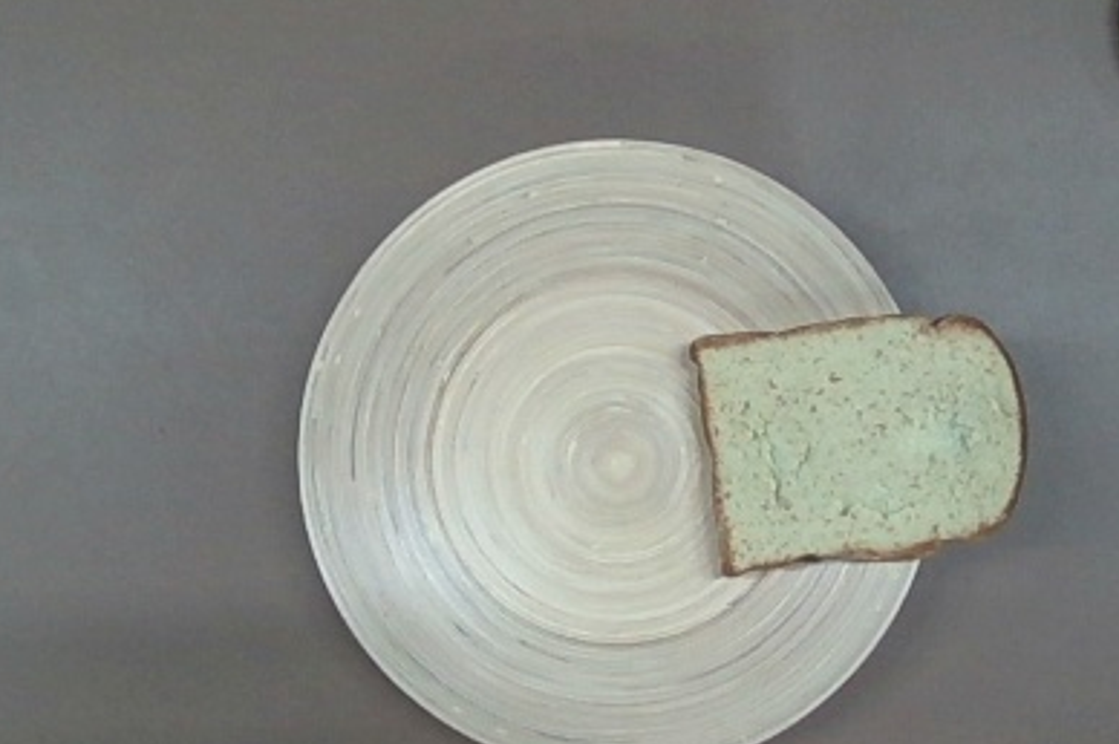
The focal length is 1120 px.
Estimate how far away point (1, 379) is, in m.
0.580
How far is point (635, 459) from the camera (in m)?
0.558
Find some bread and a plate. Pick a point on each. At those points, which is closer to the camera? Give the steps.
Bread: at (857, 445), depth ≈ 50.8 cm
Plate: at (506, 462), depth ≈ 55.9 cm
Depths: 50.8 < 55.9
Closer to the camera: bread
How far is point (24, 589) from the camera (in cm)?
58.7
